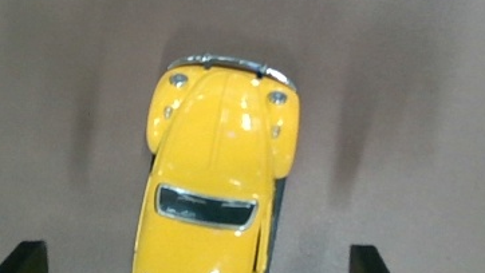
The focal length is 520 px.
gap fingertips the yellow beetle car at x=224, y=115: 0.047m
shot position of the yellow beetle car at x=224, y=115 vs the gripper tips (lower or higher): higher
